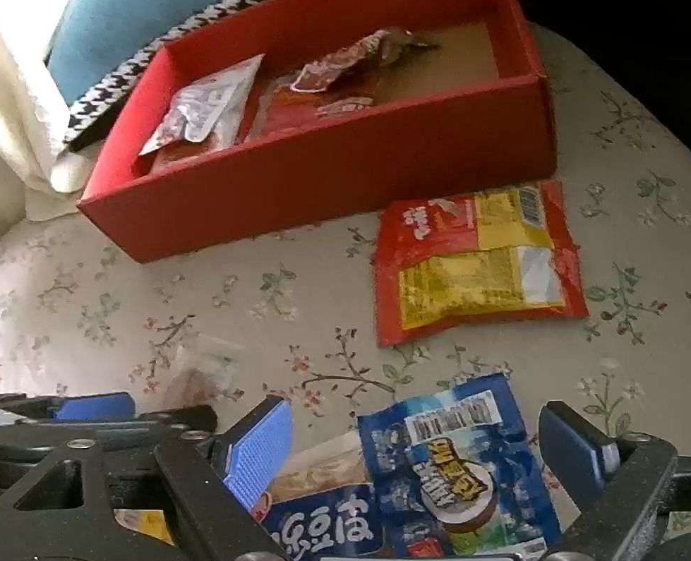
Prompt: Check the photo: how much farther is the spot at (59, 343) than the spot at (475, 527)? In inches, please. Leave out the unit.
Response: 6.3

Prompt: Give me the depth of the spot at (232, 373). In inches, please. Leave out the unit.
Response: 11.0

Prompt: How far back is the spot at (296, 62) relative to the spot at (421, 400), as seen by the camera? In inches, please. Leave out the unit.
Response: 7.1

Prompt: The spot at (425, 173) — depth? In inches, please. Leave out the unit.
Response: 10.6

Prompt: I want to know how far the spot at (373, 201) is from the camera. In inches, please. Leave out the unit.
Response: 11.5

